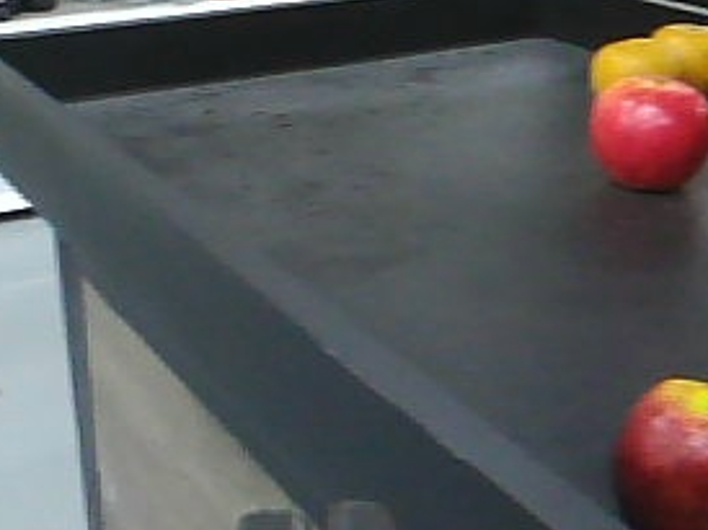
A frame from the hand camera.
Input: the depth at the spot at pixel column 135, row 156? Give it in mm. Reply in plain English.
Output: It's about 1139 mm away.
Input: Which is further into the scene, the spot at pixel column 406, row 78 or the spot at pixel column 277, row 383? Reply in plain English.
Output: That's the spot at pixel column 406, row 78.
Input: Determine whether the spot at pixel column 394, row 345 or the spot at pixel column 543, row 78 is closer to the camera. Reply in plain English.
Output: The spot at pixel column 394, row 345 is the nearer one.
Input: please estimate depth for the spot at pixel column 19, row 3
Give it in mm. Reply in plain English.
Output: Around 3008 mm.
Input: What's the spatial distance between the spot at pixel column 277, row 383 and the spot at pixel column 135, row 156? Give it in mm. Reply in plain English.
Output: Straight line: 483 mm.
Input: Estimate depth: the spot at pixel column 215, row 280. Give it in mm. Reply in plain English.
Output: 762 mm, roughly.
